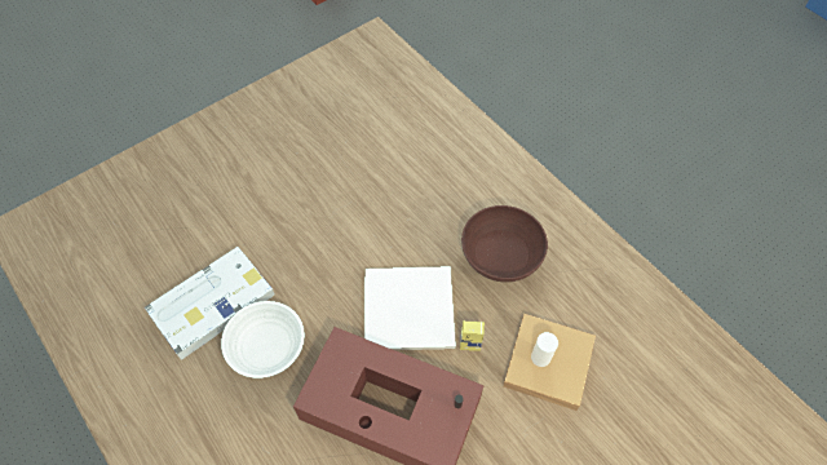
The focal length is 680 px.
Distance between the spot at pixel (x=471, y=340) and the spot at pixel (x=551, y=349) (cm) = 9.1
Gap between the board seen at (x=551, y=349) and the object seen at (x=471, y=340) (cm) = 3.6
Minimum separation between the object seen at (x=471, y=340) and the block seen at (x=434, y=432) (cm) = 4.6
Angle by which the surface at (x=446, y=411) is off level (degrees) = 1
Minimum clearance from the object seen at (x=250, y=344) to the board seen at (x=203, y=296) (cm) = 0.8
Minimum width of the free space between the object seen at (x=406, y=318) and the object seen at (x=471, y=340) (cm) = 0.6
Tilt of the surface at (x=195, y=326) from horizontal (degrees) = 0
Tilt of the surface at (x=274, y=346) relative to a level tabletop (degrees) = 0
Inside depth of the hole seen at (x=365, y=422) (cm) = 1.7
